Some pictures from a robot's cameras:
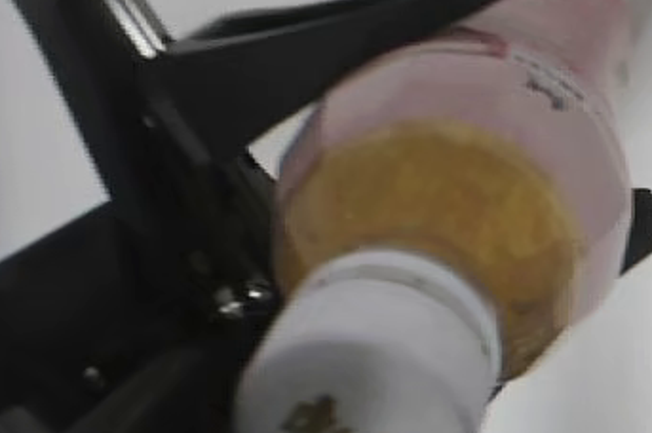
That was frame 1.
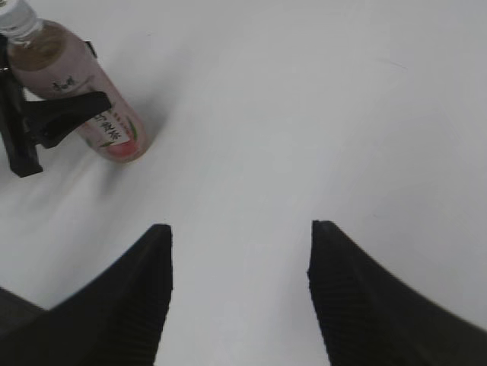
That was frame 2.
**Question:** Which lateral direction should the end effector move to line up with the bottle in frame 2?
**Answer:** left

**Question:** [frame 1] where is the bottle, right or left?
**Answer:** right

